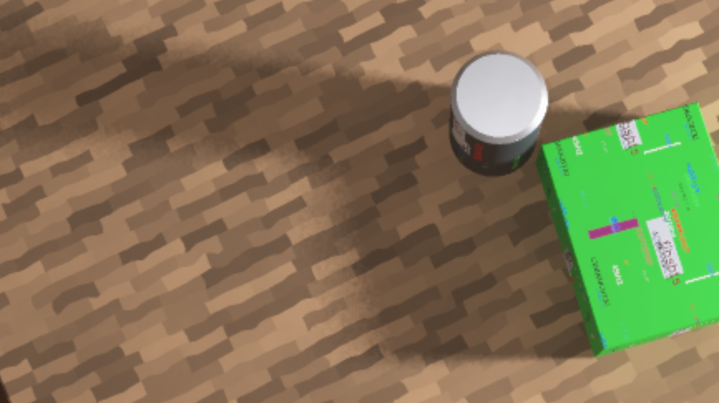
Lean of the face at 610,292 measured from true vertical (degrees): 90°
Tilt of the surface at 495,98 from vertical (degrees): 90°
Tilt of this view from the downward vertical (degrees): 11°
